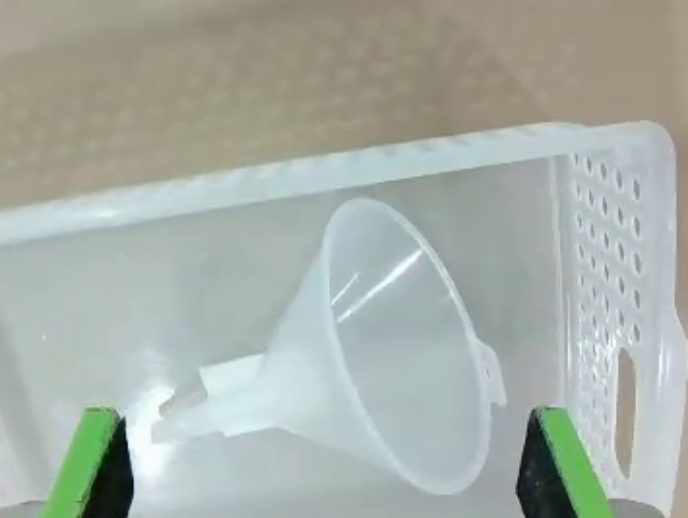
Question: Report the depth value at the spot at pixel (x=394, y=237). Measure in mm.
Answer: About 269 mm

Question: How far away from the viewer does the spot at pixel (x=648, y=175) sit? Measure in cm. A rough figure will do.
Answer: About 19 cm

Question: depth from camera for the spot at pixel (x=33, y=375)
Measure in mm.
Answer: About 289 mm

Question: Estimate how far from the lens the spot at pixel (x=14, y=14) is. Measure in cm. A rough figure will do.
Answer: About 24 cm

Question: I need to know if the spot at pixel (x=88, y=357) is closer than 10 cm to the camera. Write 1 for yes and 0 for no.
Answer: 0

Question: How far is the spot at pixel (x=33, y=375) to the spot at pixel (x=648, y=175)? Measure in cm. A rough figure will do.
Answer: About 26 cm

